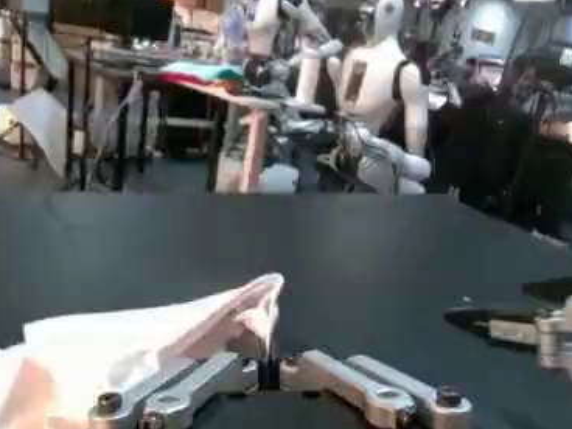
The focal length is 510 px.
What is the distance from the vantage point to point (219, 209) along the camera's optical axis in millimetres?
633

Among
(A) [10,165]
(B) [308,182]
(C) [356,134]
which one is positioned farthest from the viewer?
(B) [308,182]

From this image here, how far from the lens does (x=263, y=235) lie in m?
0.584

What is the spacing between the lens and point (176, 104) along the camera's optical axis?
419.5 centimetres

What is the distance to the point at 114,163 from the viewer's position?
235.9cm

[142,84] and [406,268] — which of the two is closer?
[406,268]

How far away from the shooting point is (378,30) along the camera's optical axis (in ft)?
7.094

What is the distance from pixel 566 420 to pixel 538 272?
0.300m

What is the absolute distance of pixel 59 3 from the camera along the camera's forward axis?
6.710ft

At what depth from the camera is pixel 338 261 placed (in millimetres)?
558

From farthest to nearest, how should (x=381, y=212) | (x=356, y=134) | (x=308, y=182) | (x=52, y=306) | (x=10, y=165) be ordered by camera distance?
1. (x=308, y=182)
2. (x=10, y=165)
3. (x=356, y=134)
4. (x=381, y=212)
5. (x=52, y=306)

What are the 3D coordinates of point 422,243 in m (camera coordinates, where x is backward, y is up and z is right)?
(-0.665, -0.036, 0.169)

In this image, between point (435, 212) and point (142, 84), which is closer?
point (435, 212)

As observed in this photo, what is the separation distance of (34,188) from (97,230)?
2668 mm

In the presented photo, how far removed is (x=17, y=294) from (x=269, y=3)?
2.907 metres

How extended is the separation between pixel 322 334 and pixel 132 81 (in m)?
2.055

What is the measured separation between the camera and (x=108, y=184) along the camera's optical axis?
7.804ft

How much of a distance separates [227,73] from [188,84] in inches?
6.17

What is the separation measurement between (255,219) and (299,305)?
0.635ft

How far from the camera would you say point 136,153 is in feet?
12.885

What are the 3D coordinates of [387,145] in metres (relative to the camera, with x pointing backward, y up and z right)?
(-1.929, 0.253, 0.367)

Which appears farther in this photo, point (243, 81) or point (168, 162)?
point (168, 162)

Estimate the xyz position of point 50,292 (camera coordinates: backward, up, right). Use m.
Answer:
(-0.383, -0.061, -0.183)
